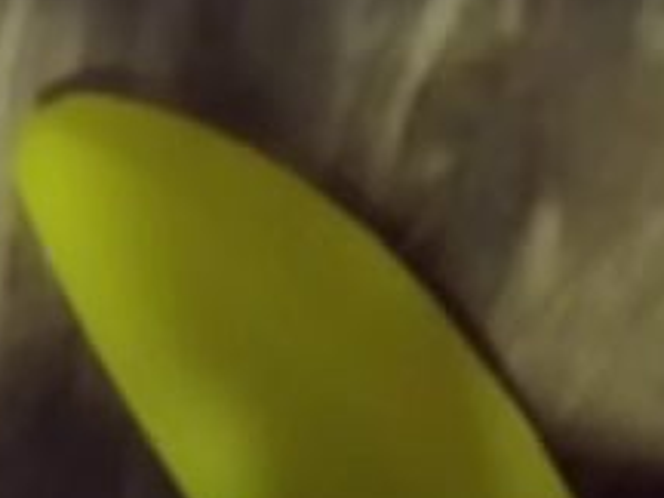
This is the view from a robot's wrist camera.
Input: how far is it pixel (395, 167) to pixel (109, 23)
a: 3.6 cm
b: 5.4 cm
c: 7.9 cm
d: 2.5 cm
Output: a
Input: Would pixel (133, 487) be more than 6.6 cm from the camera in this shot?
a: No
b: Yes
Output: b
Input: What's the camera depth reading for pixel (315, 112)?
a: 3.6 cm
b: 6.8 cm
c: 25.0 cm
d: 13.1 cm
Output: d
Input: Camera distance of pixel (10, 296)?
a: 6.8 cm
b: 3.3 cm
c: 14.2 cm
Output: c
